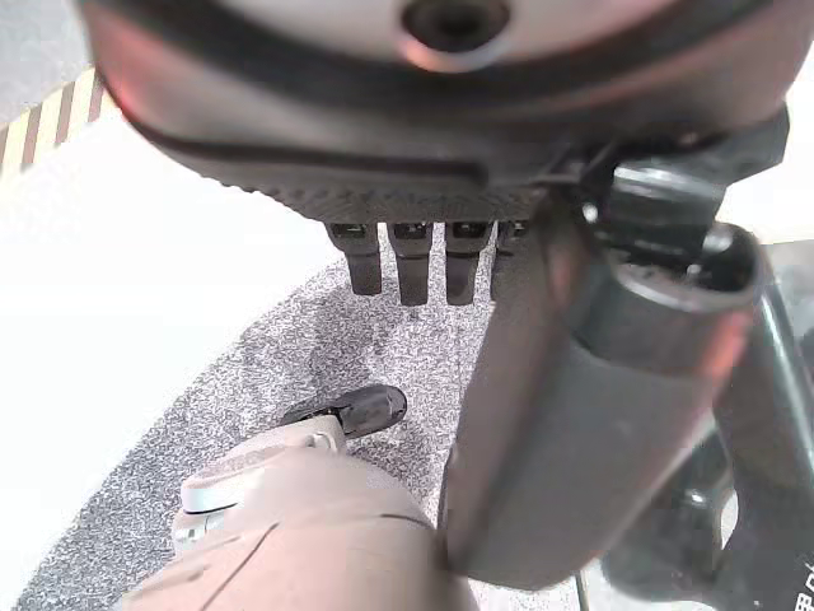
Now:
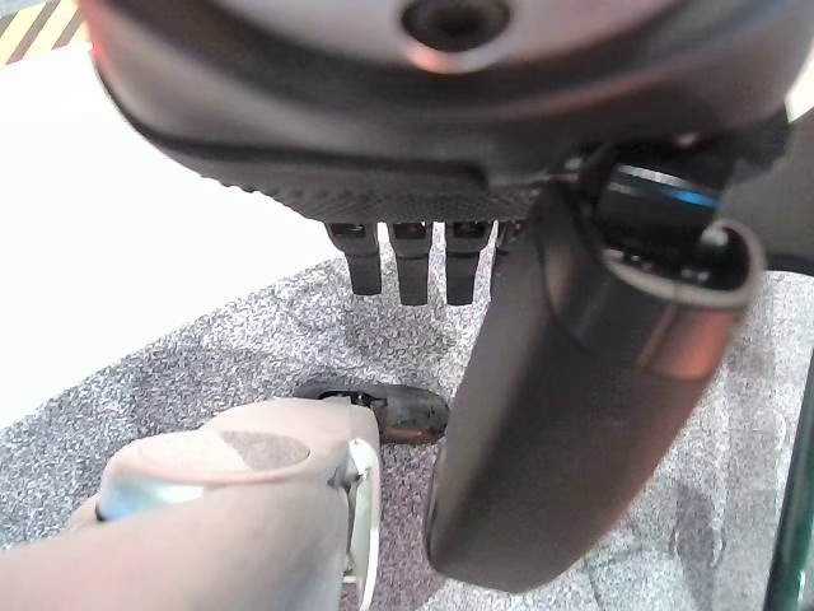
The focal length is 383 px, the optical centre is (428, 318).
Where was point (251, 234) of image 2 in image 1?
[194, 313]
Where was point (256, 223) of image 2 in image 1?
[195, 303]
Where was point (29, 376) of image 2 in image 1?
[46, 487]
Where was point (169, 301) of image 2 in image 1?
[143, 389]
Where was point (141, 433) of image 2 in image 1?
[157, 501]
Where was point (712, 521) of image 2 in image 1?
hidden
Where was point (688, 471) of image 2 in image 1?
hidden
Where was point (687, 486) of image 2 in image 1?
hidden
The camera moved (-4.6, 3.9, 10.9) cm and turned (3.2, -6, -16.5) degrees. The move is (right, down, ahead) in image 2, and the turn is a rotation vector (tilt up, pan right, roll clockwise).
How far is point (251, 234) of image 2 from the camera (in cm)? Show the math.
Same point in image 1: (194, 313)
Lens distortion: small
With the camera's turn undone = (194, 313) rotated by (-3.2, 6, 16.5) degrees = (253, 277)
Shift in y = 277 - 234 = 43 px
Pixels from centre = 277 - 318 = -41 px
Depth = (focal length * move down - pixels from centre * move ahead) / shift = (383 * 3.9 - (-41) * 10.9) / 43 = (1493.7 - (-446.9)) / 43 = 1940.6 / 43 = 45.1 cm
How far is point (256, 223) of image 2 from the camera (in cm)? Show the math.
Same point in image 1: (195, 303)
Lens distortion: small
With the camera's turn undone = (195, 303) rotated by (-3.2, 6, 16.5) degrees = (257, 268)
Shift in y = 268 - 223 = 45 px
Pixels from centre = 268 - 318 = -50 px
Depth = (focal length * move down - pixels from centre * move ahead) / shift = (383 * 3.9 - (-50) * 10.9) / 45 = (1493.7 - (-545)) / 45 = 2038.7 / 45 = 45.3 cm
